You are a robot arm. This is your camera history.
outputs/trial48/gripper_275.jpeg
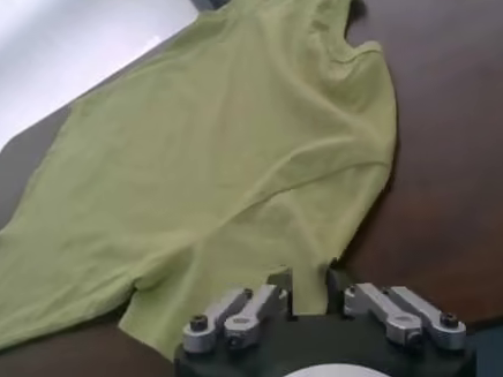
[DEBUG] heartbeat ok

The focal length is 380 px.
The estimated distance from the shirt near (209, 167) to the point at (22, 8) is 762 millimetres.
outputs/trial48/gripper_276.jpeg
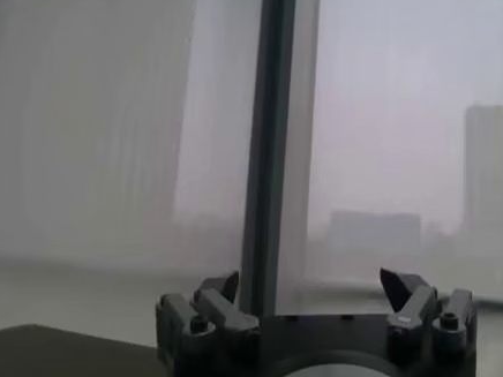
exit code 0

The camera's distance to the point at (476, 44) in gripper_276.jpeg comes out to 844 millimetres.
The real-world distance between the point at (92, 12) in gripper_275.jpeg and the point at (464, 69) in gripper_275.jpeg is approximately 840 millimetres.
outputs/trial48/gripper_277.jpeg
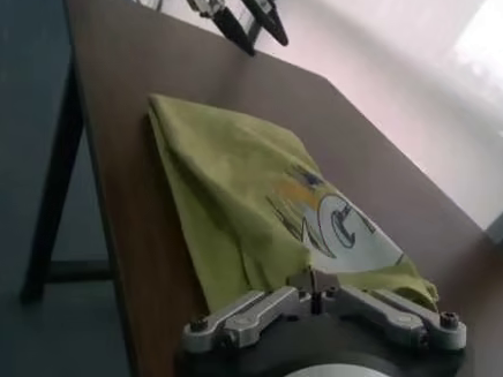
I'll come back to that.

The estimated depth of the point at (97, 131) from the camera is 363 millimetres.
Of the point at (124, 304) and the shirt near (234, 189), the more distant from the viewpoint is the shirt near (234, 189).
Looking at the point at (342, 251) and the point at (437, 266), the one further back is the point at (437, 266).
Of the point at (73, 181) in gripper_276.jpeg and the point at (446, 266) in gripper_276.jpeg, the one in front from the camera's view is the point at (446, 266) in gripper_276.jpeg.
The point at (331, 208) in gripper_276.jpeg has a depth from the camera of 948 millimetres.
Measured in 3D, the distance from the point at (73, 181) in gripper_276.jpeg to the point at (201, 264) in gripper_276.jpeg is 492 millimetres.
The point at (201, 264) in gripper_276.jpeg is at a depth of 1045 millimetres.
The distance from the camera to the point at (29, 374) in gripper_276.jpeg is 665 millimetres.
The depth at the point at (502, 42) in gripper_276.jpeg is 823 millimetres.
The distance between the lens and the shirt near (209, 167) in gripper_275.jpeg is 363 millimetres.
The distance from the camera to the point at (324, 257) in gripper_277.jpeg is 340 millimetres.
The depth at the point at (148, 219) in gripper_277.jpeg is 299 millimetres.
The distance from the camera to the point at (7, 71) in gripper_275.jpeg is 964 millimetres.
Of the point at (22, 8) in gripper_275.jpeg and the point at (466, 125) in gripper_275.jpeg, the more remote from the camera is the point at (22, 8) in gripper_275.jpeg.
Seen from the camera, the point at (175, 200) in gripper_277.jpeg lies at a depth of 323 millimetres.
